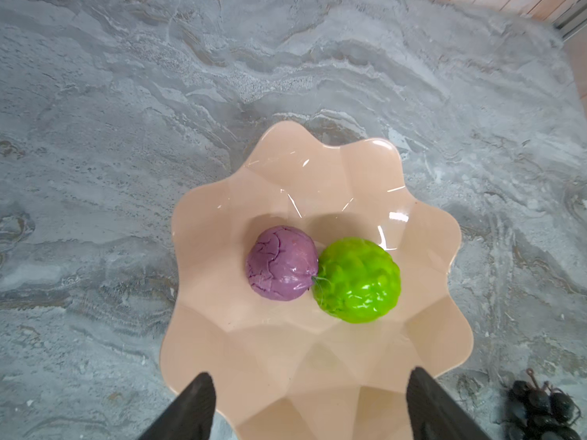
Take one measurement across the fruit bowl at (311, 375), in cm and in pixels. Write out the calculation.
Physical size ≈ 23.4 cm
Edges: (179, 284), (457, 307)
Size in pixels = √((457 - 179)² + (307 - 284)²) = 279 px
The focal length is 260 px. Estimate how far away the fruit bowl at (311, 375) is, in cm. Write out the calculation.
Distance = focal length · physical size / size in pixels = 260 · 23.4 / 279 = 21.8 cm
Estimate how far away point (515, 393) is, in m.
0.297
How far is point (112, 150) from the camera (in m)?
0.231
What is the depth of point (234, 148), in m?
0.264
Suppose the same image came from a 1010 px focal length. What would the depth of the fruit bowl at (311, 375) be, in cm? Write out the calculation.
Distance = focal length · physical size / size in pixels = 1010 · 23.4 / 279 = 84.7 cm
